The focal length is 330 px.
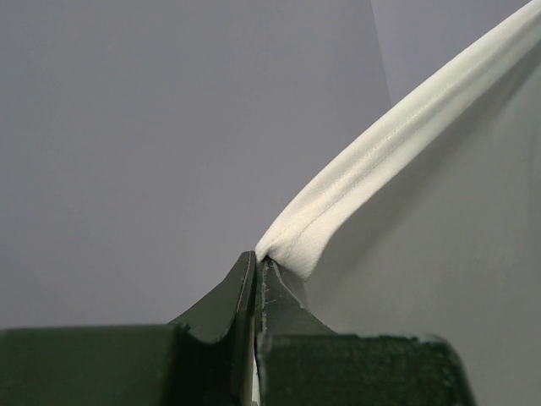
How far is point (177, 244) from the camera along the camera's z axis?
2.110 ft

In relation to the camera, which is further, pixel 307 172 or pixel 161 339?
pixel 307 172

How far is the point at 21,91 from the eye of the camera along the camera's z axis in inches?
18.90

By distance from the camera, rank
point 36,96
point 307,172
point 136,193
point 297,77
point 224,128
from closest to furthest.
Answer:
point 36,96
point 136,193
point 224,128
point 297,77
point 307,172

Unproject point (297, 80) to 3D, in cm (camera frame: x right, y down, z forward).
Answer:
(4.7, -27.7, 72.9)

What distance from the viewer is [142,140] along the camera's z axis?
56.9 cm

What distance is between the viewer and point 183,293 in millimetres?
679

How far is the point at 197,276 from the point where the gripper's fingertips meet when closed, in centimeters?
57.4

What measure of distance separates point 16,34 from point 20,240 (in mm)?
301

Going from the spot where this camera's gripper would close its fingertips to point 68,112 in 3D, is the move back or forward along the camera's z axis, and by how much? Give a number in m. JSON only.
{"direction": "forward", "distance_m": 0.361}

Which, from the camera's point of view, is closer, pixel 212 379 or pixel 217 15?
pixel 212 379

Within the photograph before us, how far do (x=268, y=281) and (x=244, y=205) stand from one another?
615 millimetres

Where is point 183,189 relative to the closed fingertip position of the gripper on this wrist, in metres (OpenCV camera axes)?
(-0.167, -0.055, 0.479)

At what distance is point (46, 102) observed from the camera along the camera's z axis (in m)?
0.494

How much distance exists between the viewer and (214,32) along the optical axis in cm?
60.2

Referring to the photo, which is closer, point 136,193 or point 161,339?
point 161,339

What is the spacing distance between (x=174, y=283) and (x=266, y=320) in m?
0.629

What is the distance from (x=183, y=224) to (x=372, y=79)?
0.618 meters

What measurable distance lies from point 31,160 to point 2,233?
0.384 ft

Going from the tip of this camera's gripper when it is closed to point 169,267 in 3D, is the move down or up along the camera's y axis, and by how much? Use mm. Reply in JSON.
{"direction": "down", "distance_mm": 97}

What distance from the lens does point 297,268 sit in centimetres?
13.4

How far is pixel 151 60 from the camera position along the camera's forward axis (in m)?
0.556

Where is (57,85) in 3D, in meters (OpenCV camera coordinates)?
(-0.333, -0.184, 0.497)

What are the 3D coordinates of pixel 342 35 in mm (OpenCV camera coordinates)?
(159, -405, 777)

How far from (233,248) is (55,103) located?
1.370 feet

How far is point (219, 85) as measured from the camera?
627 mm

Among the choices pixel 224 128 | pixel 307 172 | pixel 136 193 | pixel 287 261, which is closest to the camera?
pixel 287 261
